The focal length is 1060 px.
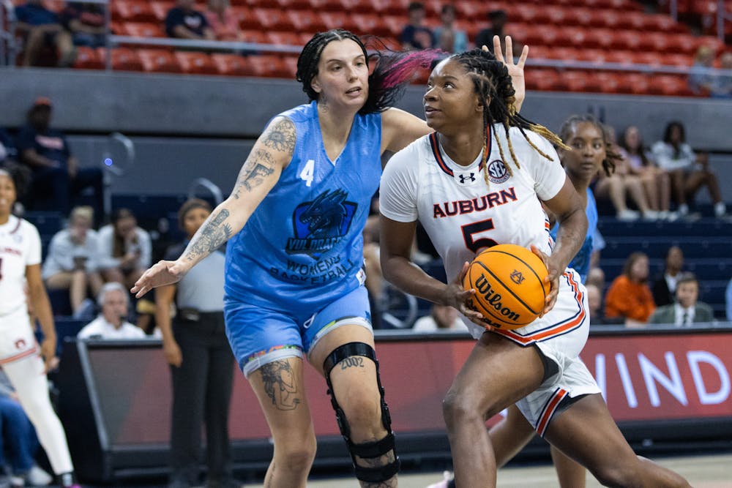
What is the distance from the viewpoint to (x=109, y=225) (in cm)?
1077

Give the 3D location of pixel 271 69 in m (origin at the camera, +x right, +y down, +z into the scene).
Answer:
(-1.29, -2.38, 14.49)

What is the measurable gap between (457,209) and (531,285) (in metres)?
0.45

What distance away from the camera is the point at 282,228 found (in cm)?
437

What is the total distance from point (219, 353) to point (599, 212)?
903 centimetres

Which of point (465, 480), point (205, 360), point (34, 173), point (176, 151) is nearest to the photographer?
point (465, 480)

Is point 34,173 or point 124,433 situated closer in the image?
point 124,433

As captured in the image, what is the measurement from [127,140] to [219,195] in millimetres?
1472

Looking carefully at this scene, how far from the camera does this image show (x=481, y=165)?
412 cm

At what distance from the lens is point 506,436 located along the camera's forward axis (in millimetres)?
4953

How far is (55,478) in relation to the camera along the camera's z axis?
772cm

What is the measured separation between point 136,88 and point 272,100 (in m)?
1.81

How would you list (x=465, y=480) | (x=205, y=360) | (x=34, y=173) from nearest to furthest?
(x=465, y=480) → (x=205, y=360) → (x=34, y=173)

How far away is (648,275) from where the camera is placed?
13.3 m

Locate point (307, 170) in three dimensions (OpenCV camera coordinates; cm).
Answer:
(-24, -30, 433)

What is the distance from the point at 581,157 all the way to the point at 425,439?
3.30m

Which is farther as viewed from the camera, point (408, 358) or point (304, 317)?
point (408, 358)

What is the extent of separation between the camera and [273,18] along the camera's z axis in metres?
15.4

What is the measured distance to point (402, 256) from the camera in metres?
4.36

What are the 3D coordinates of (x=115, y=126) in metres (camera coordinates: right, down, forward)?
(-3.24, -1.52, 13.72)

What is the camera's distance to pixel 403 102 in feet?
46.5

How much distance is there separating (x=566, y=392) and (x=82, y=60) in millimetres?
10642

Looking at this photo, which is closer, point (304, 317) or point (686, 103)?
point (304, 317)
